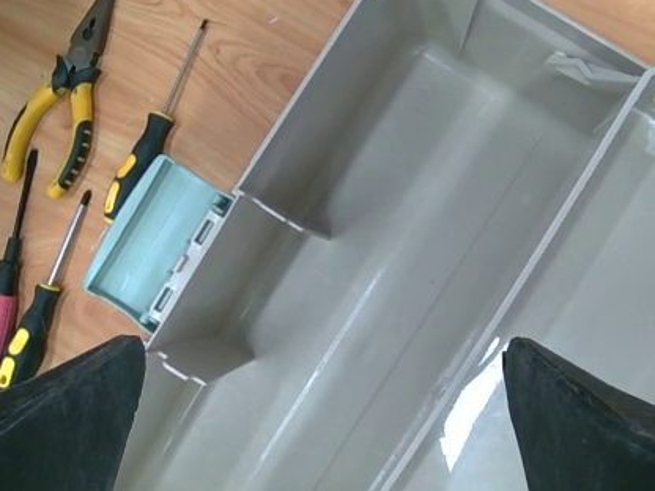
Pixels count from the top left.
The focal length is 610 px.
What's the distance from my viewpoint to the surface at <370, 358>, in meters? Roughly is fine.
About 0.42 m.
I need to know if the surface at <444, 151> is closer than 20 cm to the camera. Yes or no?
No.
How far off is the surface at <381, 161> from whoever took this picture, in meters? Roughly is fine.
About 0.42 m.
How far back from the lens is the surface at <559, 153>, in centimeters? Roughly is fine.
About 41 cm.
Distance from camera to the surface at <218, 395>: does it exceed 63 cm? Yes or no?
No.
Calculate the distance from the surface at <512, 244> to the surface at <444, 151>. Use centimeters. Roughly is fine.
About 8 cm.
